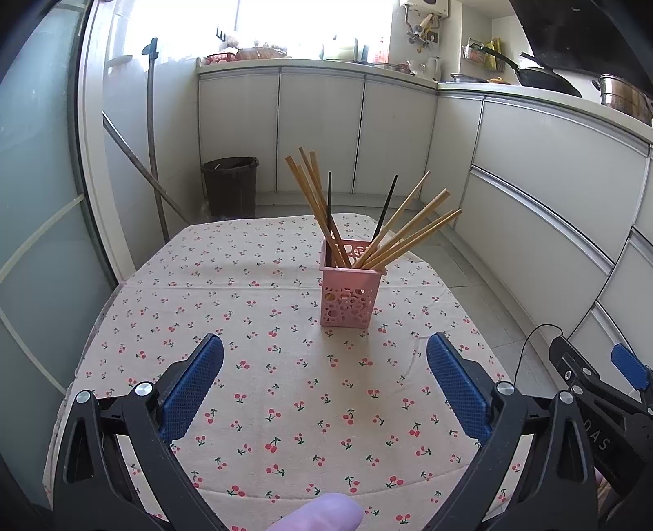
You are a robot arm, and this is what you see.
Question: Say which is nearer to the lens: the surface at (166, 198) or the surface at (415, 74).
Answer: The surface at (166, 198)

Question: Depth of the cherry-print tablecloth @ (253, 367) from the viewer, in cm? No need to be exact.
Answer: 28cm

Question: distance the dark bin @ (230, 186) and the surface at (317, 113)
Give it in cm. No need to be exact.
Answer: 54cm

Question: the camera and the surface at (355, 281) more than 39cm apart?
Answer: No

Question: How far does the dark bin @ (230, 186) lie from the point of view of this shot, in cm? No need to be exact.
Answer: 92cm

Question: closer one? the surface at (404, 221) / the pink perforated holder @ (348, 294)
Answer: The pink perforated holder @ (348, 294)

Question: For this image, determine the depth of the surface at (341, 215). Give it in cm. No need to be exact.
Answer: 63cm

